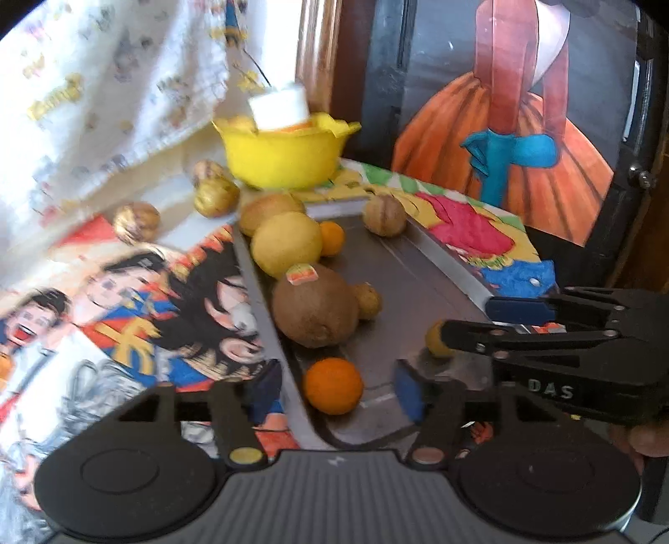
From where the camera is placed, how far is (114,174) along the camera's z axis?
0.928 feet

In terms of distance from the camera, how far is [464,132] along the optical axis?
0.635 metres

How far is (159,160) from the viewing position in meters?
0.356

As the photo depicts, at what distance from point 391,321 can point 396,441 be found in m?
0.103

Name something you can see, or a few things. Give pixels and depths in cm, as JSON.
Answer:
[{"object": "small orange", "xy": [333, 385], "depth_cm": 16.6}]

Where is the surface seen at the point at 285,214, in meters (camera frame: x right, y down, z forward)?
(-0.044, -0.065, 0.259)

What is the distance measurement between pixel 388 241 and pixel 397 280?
0.228 feet

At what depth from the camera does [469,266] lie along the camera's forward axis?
0.928 ft

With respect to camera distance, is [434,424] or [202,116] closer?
[434,424]

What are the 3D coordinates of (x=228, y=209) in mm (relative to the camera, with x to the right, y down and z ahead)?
(-129, -95, 344)

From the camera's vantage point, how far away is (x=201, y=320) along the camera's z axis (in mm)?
220

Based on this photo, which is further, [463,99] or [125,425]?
[463,99]

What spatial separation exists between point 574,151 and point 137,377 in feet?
3.004

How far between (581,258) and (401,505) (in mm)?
967

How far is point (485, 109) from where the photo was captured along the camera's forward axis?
1.910 feet

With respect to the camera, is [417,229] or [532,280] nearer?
[532,280]

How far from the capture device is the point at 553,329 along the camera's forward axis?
0.768 feet

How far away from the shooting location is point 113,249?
280 mm
